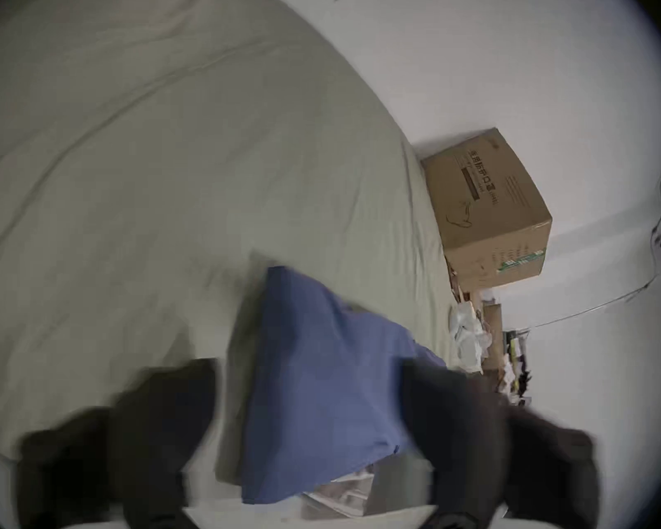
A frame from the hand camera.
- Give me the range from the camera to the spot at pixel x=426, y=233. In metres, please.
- approx. 0.670 metres
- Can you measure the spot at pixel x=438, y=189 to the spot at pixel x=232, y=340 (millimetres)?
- approx. 1160 millimetres
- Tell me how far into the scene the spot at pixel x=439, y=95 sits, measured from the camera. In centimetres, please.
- approx. 83.3 centimetres
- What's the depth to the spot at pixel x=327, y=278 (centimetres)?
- approx. 23.0 centimetres
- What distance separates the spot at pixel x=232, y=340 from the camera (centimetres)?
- approx. 13.7 centimetres
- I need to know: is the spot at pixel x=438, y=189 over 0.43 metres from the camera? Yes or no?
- yes
